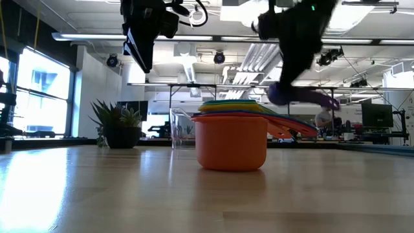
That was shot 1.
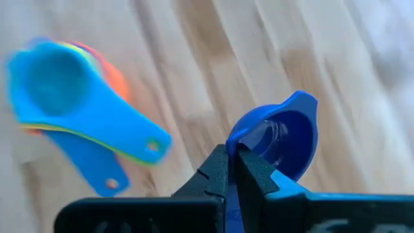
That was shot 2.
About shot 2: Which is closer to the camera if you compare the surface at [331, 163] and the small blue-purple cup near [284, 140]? It looks like the small blue-purple cup near [284, 140] is nearer.
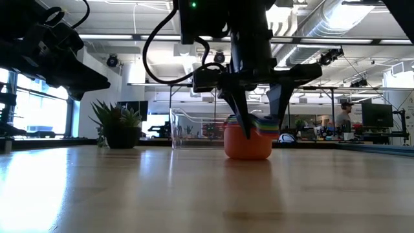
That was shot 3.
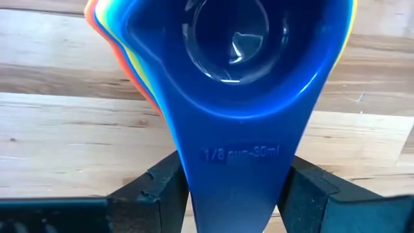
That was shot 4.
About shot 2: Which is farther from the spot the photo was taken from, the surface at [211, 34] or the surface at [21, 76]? The surface at [211, 34] is farther.
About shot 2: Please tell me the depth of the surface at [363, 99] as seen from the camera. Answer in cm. Maybe 22.7 centimetres.
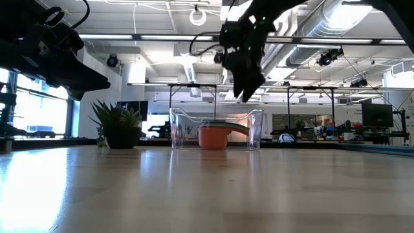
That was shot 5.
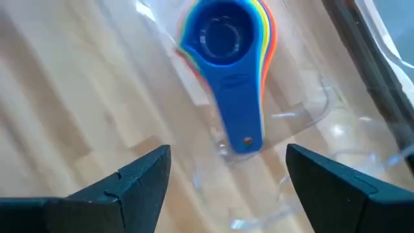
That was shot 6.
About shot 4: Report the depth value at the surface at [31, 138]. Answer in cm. The surface at [31, 138] sits about 13.1 centimetres away.
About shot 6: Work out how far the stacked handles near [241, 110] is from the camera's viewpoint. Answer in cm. Close to 16.8 centimetres.
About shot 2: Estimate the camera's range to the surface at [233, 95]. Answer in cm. The depth is 23.1 centimetres.
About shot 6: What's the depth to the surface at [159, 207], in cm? Around 8.9 centimetres.
